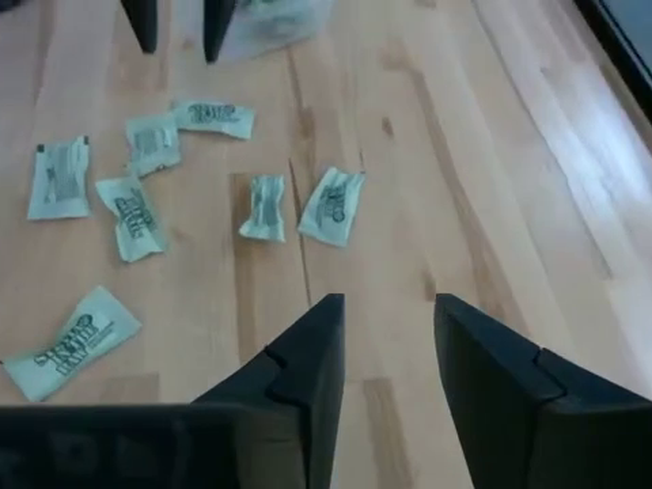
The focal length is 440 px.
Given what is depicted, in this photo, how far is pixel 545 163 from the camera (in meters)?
0.365

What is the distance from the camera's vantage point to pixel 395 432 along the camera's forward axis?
248mm

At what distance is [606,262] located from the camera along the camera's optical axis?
32.3 centimetres

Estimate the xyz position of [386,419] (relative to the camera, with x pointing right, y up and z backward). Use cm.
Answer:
(3.5, -10.0, -25.1)

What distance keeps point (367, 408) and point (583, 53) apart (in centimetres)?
43.9

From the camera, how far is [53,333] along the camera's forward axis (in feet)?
0.831

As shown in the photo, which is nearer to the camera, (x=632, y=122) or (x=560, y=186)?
(x=560, y=186)

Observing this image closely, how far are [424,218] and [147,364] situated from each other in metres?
0.204

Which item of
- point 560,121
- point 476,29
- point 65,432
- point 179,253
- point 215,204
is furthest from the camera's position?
point 476,29

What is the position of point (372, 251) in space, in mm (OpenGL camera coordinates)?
(33, -5, -302)

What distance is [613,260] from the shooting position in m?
0.325

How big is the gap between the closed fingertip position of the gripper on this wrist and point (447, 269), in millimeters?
206

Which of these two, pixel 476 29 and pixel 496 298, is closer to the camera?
pixel 496 298

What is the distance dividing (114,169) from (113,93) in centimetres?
7.2

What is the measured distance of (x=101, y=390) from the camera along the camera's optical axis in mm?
242

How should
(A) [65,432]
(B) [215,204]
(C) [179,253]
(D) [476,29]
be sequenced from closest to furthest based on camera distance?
(A) [65,432]
(C) [179,253]
(B) [215,204]
(D) [476,29]

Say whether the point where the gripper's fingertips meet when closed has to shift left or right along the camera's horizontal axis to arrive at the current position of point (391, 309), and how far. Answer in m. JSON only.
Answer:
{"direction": "right", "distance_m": 0.025}

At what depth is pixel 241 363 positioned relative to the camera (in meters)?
0.257

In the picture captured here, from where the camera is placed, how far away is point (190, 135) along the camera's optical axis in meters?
0.331

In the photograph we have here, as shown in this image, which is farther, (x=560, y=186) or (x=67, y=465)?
(x=560, y=186)

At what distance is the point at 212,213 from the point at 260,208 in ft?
0.105

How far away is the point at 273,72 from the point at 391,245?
0.600 ft

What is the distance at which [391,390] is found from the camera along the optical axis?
10.20 inches

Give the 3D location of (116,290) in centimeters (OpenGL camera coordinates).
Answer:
(-12.3, -2.7, -26.9)

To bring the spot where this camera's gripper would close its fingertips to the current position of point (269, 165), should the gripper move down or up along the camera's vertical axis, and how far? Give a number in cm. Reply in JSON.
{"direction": "up", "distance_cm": 7.6}

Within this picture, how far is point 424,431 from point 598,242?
208mm

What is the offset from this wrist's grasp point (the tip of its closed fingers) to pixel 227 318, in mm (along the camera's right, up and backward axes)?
(-77, -26, -161)
